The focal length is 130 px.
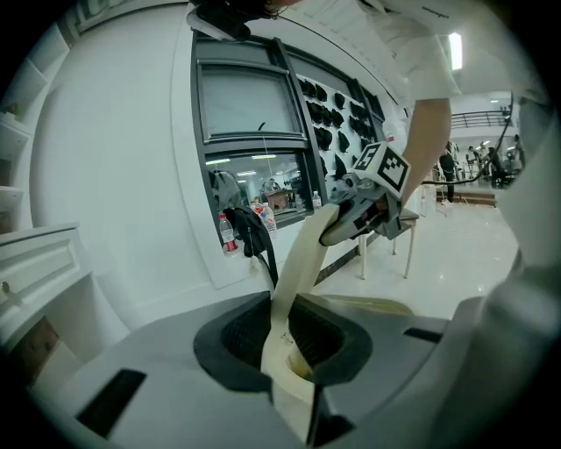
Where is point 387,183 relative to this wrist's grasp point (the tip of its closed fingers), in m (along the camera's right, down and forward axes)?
(0.146, -0.114, 0.044)

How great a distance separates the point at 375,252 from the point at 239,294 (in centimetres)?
120.4

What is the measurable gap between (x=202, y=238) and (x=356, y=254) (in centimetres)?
121.5

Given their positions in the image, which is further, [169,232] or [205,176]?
[205,176]

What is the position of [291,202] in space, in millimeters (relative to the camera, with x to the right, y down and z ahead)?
(110, -227, 1239)

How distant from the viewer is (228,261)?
600 mm

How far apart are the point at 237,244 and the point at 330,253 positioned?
0.637 m

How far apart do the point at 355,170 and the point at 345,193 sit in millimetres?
50

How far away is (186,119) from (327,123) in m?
1.493

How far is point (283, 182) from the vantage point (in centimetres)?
117.4

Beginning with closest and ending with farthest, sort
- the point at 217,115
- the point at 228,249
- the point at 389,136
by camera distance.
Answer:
the point at 228,249, the point at 217,115, the point at 389,136

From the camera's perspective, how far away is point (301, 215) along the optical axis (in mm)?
1145

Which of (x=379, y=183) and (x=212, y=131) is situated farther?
(x=212, y=131)

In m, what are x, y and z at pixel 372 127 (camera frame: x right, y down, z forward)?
(1.686, -1.787, 1.771)

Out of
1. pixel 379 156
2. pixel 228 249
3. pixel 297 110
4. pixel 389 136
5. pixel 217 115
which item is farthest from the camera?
pixel 389 136

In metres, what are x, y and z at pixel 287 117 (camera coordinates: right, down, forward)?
(0.076, -1.014, 1.036)

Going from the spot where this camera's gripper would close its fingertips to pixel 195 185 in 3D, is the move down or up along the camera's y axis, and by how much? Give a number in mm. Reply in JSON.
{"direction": "up", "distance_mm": 220}

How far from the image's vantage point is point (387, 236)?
0.202m

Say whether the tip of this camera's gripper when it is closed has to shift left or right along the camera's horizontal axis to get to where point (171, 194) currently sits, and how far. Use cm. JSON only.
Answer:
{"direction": "left", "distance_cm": 44.5}

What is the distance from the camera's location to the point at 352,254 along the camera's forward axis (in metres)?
1.082

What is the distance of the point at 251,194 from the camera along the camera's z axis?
1.046 meters

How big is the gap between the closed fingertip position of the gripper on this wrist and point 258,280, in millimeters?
604

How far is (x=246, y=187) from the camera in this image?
3.349ft

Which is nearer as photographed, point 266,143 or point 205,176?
point 205,176

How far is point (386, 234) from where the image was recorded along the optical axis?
0.666 ft

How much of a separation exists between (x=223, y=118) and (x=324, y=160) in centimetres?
106.0

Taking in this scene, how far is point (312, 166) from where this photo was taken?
45.49 inches
